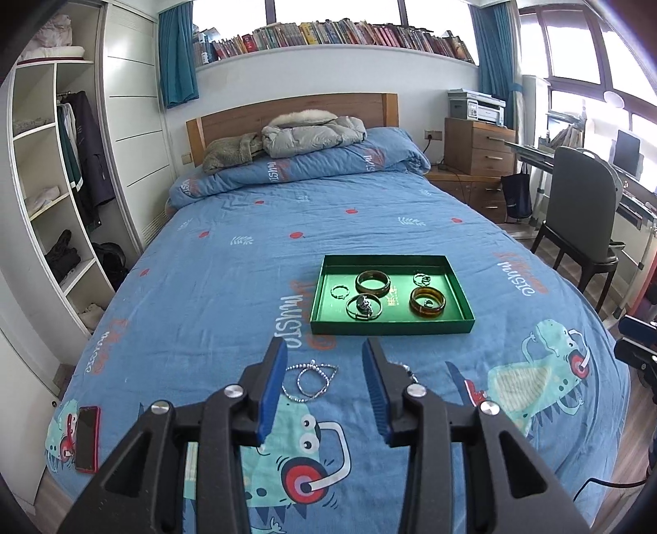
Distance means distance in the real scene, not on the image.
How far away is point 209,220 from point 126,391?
2.629 ft

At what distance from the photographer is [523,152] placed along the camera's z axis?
3.608 feet

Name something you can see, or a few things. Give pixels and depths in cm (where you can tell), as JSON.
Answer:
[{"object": "green tray", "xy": [393, 327], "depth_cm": 41.5}, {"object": "bed", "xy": [230, 262], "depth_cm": 68.0}, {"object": "beaded necklace", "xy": [311, 382]}]

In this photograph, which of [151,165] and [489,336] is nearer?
[489,336]

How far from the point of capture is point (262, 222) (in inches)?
35.32

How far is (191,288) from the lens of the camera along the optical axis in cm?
60.3

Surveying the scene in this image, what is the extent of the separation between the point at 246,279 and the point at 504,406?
2.003ft

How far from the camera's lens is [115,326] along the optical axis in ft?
1.665

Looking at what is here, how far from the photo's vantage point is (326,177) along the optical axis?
4.372 ft

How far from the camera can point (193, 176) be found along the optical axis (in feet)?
4.098

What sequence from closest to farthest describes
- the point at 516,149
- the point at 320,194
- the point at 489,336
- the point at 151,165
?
1. the point at 489,336
2. the point at 320,194
3. the point at 516,149
4. the point at 151,165

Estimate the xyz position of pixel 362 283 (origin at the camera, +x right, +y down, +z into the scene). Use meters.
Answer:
(0.082, 0.014, 0.553)

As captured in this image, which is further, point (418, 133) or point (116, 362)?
point (418, 133)

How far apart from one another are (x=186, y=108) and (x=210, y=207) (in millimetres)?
1065

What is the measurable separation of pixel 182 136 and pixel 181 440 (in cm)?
211.3

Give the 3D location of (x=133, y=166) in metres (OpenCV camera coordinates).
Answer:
(-1.176, -0.678, 1.101)

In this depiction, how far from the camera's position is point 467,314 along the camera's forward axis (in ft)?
1.390

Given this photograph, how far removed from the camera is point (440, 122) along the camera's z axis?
1.657 meters
